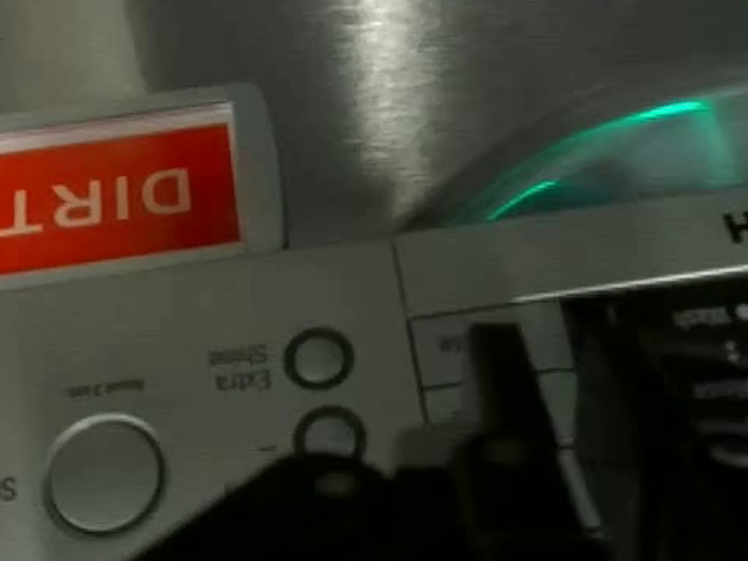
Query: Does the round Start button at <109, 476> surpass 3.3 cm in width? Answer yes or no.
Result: no
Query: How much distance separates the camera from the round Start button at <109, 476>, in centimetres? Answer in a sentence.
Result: The depth of the round Start button at <109, 476> is 21.4 cm.
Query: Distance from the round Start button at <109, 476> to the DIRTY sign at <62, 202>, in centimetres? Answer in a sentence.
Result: The actual distance between the DIRTY sign at <62, 202> and the round Start button at <109, 476> is close to 7.1 cm.
